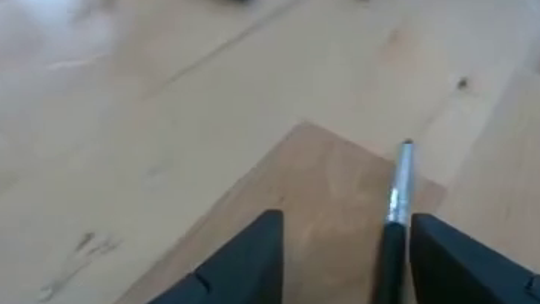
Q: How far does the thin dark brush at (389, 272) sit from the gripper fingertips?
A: approx. 1.1 cm
